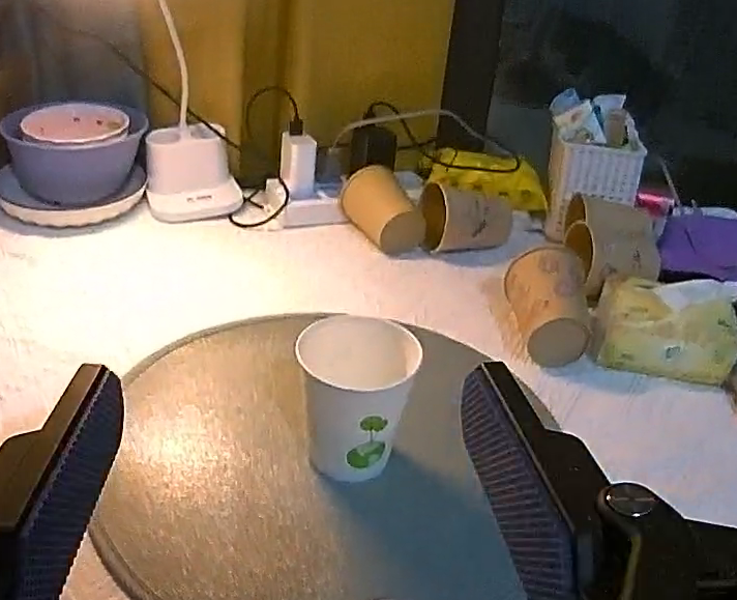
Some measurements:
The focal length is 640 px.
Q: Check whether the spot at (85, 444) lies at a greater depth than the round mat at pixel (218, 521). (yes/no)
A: no
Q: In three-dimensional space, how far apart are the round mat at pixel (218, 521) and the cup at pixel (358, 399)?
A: 4.3 inches
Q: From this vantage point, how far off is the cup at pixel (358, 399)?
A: 13.3 inches
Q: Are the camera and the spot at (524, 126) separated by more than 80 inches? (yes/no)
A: no
